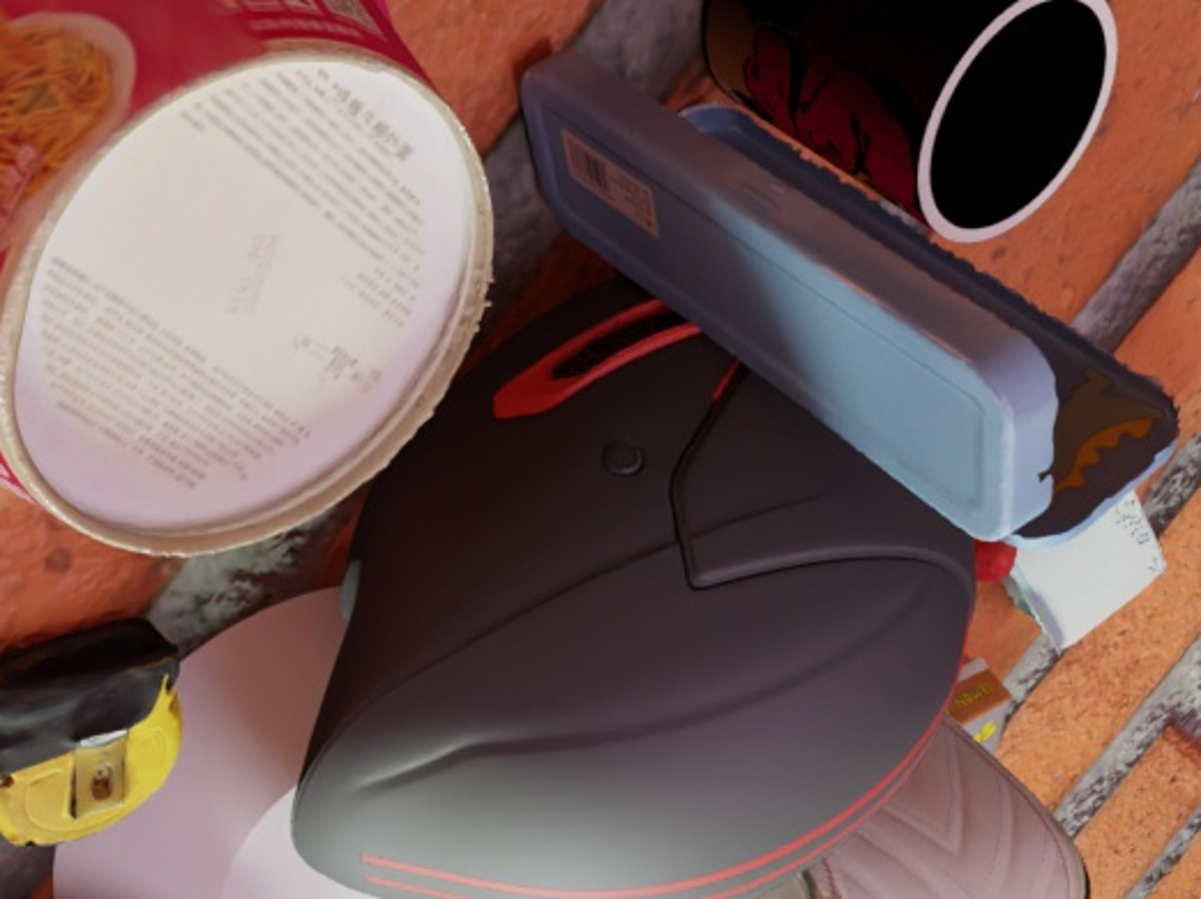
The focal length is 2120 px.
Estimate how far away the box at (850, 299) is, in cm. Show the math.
Endpoints: (522, 79), (1137, 482)
Actual size ≈ 20.4 cm
Size in the image = √((1137 - 522)² + (482 - 79)²) = 735 px
Distance = focal length · actual size / size in the image = 2120 · 20.4 / 735 = 58.8 cm
